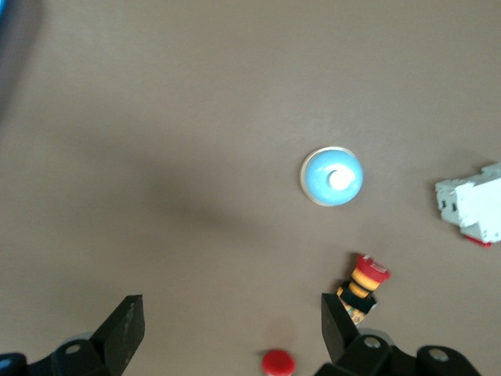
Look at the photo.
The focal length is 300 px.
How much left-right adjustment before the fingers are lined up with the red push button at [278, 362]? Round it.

4 cm to the right.

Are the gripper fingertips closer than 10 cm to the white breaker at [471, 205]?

No.

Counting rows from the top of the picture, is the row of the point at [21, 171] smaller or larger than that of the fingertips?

Smaller.

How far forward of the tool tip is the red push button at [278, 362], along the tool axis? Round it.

About 16 cm.

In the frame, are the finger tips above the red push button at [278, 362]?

Yes.

